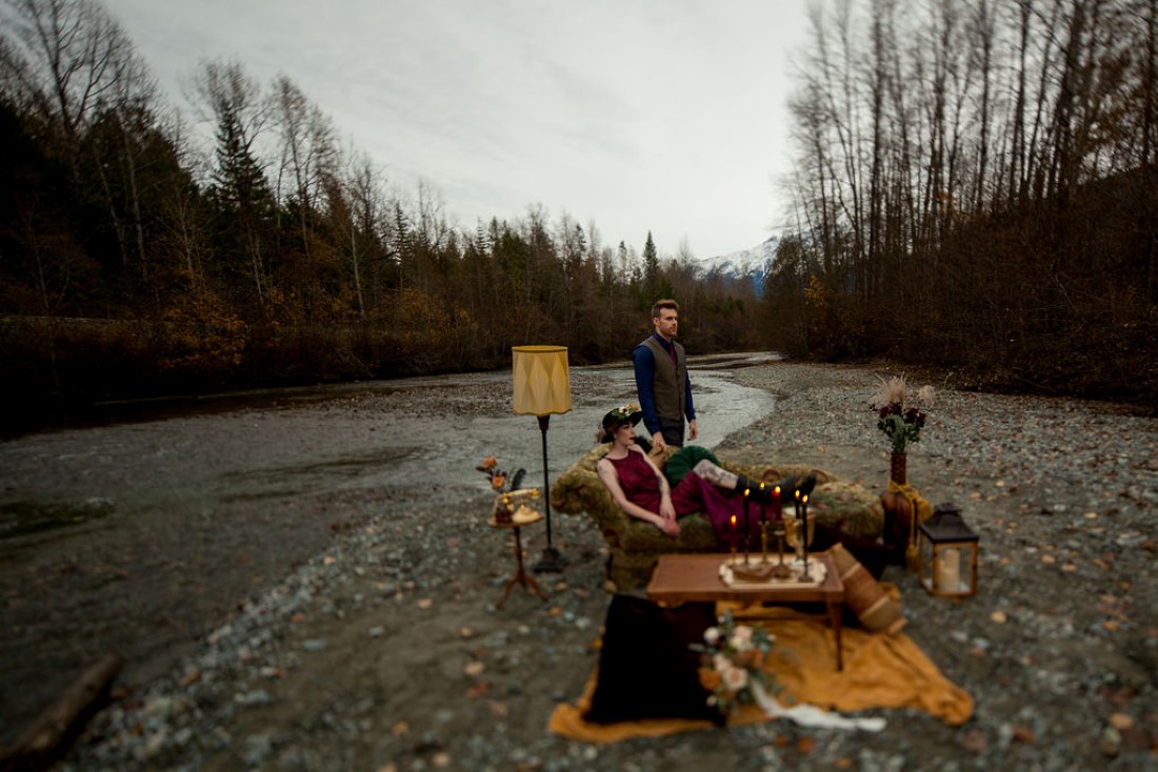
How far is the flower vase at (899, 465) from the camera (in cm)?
556.6
